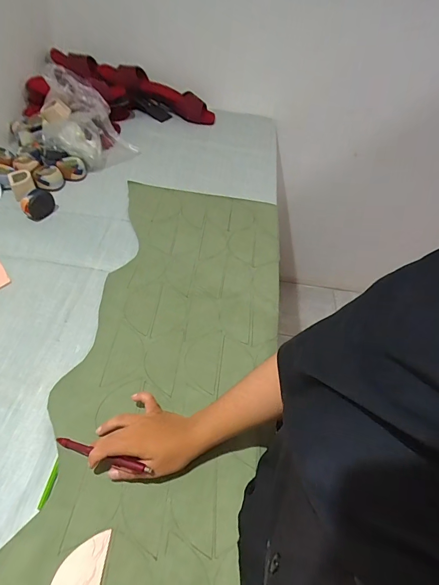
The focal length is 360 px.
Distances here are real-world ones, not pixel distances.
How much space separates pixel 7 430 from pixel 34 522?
0.414ft

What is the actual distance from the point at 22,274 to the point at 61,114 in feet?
1.556

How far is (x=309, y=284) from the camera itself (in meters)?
1.773

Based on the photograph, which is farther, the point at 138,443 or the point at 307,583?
the point at 138,443

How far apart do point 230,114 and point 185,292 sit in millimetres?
813

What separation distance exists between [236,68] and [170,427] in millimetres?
854

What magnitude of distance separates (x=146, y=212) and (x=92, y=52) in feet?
2.686

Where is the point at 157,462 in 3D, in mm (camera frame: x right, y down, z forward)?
(-76, 208, 440)

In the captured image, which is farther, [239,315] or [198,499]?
[239,315]

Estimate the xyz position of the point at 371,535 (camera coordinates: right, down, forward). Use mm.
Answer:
(71, 114, 169)

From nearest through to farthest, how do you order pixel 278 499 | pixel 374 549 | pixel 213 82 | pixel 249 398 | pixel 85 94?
pixel 374 549
pixel 278 499
pixel 249 398
pixel 85 94
pixel 213 82

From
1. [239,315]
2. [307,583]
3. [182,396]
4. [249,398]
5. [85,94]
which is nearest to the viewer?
[307,583]

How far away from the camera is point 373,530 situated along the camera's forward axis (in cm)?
16.9

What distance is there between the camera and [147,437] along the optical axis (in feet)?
1.484

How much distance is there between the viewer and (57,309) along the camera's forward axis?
0.617 meters

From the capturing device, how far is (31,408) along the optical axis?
505 mm

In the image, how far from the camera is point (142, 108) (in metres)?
1.114

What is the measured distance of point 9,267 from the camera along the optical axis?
0.666m

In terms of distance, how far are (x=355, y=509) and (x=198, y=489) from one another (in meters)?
0.322

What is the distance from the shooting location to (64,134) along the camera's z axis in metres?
0.832

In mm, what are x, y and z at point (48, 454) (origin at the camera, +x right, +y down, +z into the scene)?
(-223, 210, 468)

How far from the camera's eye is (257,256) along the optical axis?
0.733 metres

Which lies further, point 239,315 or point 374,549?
point 239,315
